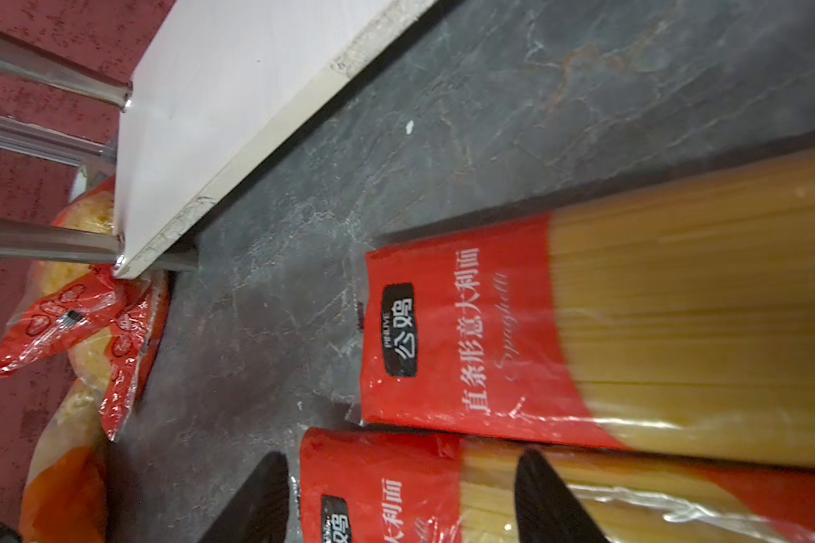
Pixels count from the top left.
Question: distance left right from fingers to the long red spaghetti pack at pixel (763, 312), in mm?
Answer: Probably 103 mm right.

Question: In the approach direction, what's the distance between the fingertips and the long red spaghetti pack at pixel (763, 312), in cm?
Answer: About 3.3 cm along the axis.

